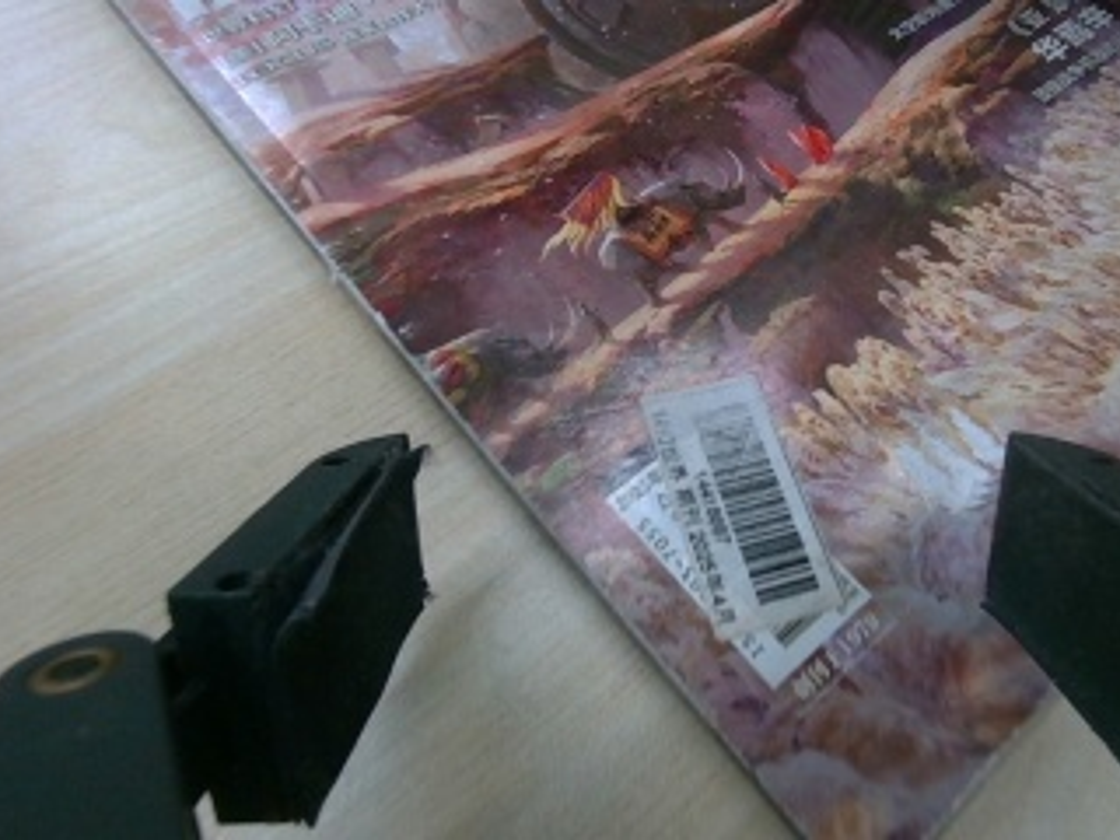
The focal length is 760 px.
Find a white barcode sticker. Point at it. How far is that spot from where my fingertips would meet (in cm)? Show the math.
Where the fingertips would meet: at (708, 471), depth ≈ 11.4 cm
White barcode sticker: at (740, 509), depth ≈ 11.3 cm
Forward = object depth - fingertip depth = 11.3 - 11.4 = -0.1 cm
Right of the fingertips ≈ 0.5 cm
Down from the fingertips ≈ 0.6 cm
Straight-line distance = √(forward² + right² + down²) = √((-0.1)² + 0.5² + 0.6²) = 0.8 cm
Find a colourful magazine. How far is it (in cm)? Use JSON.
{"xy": [761, 246], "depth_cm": 13.9}
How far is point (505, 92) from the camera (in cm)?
15.7
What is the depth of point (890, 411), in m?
0.122
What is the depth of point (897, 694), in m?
0.101
